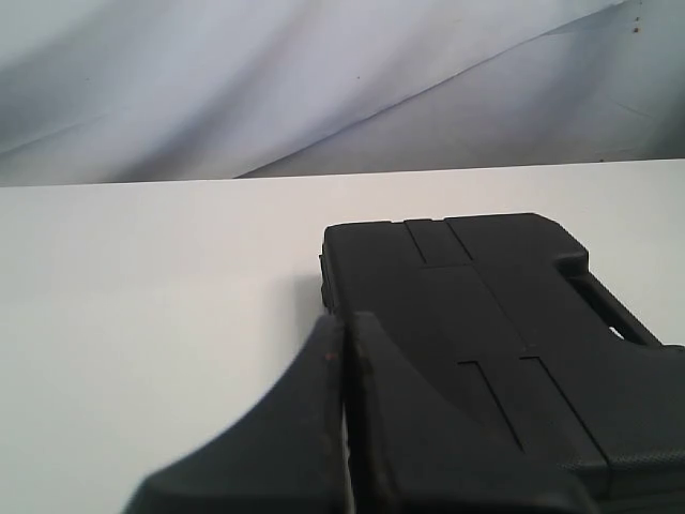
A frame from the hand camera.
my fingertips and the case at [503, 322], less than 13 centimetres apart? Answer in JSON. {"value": false}
